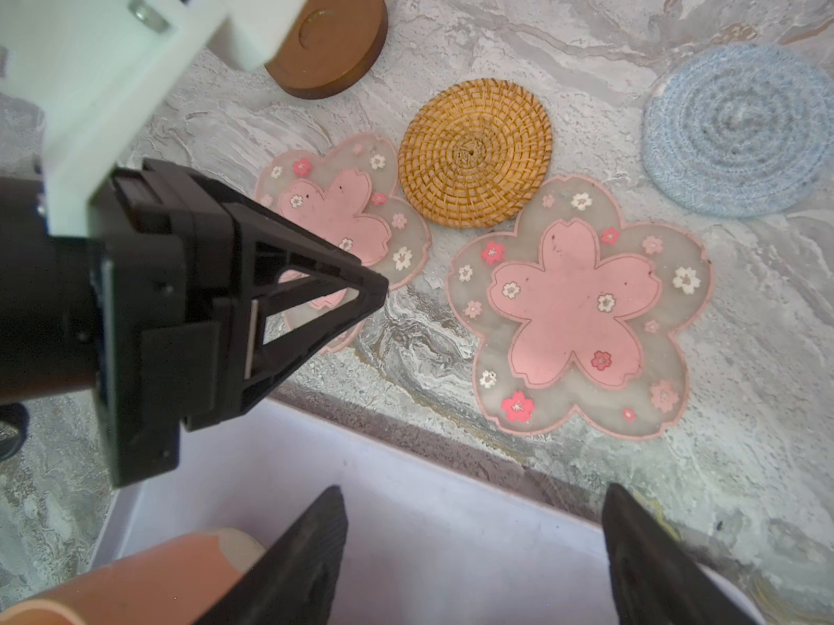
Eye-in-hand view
breadth of the rattan coaster located at 476,141 ... 4 inches
width of the flower coaster located at 577,291 ... 6 inches
distance the flower coaster located at 577,291 to the brown disc located at 334,42 ... 11 inches
